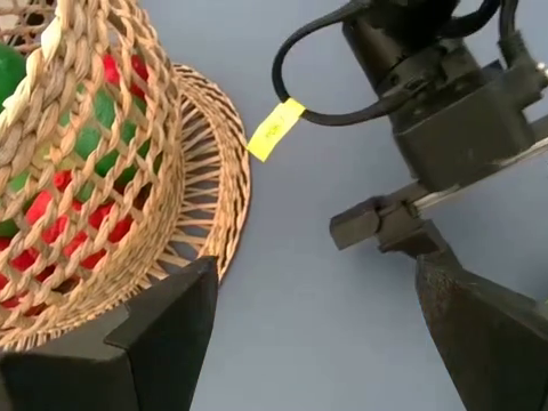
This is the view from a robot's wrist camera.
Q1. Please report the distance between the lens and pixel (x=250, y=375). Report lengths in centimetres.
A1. around 26.5 cm

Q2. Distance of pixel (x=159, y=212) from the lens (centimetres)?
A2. around 29.4 cm

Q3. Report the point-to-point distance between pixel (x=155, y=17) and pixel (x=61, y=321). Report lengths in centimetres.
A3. around 39.1 cm

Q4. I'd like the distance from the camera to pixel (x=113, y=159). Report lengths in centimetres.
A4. around 23.0 cm

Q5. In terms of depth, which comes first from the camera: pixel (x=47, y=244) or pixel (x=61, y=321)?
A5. pixel (x=47, y=244)

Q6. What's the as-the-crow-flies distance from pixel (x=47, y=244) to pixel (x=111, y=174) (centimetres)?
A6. around 5.1 cm

